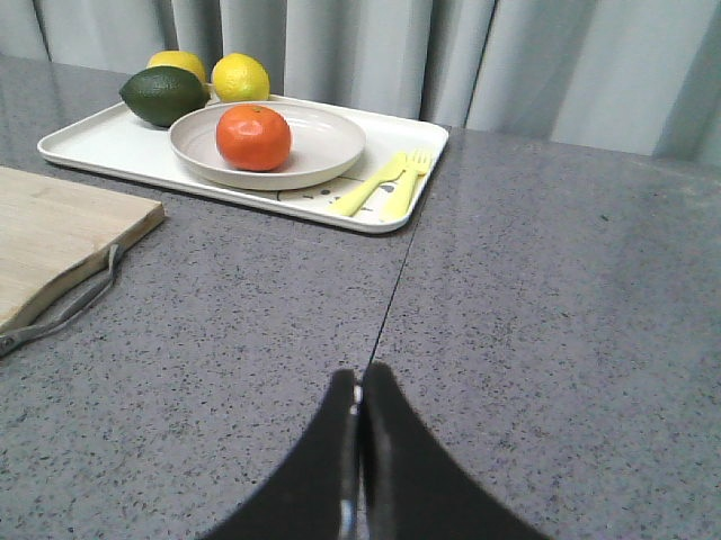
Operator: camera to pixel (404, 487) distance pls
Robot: roughly 71 mm
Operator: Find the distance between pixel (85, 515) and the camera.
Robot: roughly 256 mm
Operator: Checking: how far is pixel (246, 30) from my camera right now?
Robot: roughly 754 mm
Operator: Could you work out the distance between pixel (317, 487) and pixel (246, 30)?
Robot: roughly 773 mm
